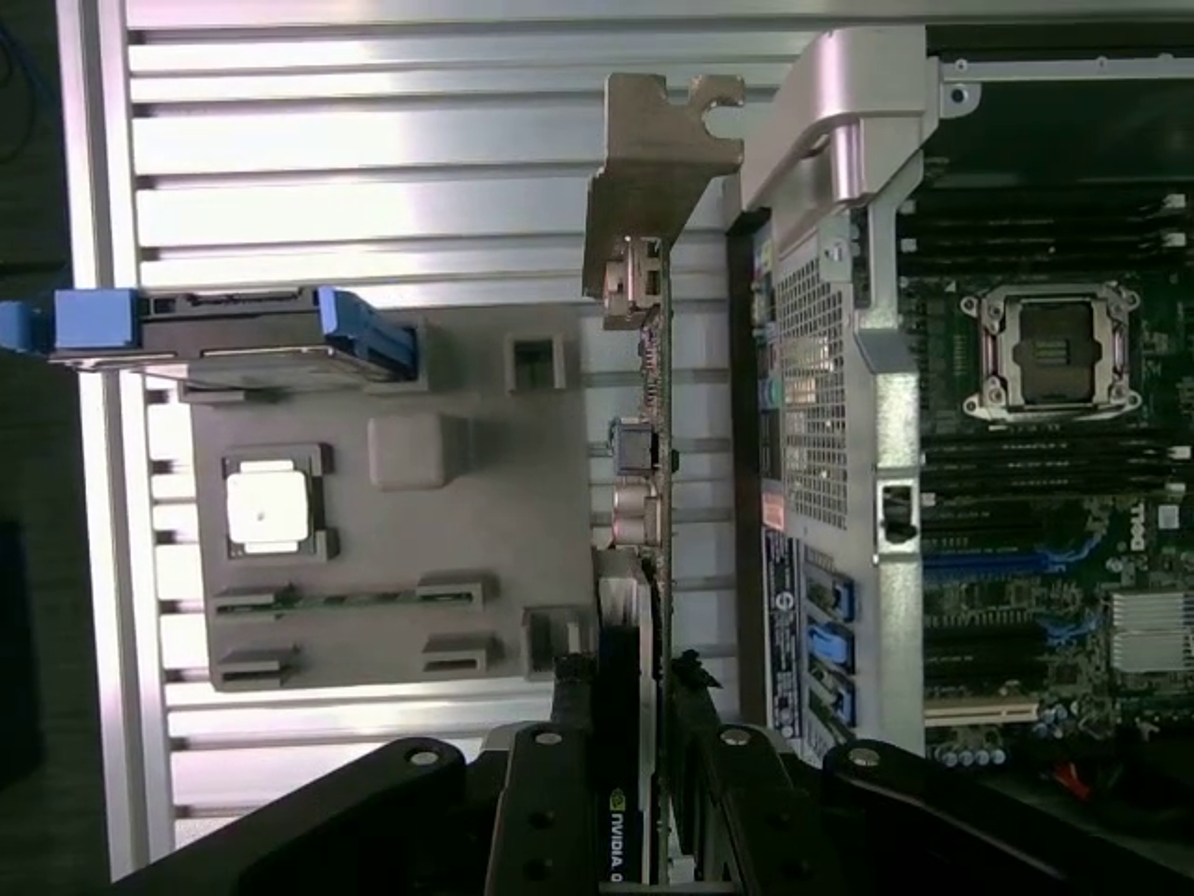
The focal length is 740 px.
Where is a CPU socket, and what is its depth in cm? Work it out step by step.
Location: (1051, 340)
Edge pixels: (981, 355), (1128, 352)
Size in the image = sqrt((1128 - 981)**2 + (355 - 352)**2) = 147 px
Actual size ~ 8.4 cm
Depth = focal length * actual size / size in the image = 740 * 8.4 / 147 = 42.3 cm
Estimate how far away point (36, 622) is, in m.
1.28
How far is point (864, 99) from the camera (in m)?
0.25
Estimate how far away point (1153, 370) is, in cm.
40.9
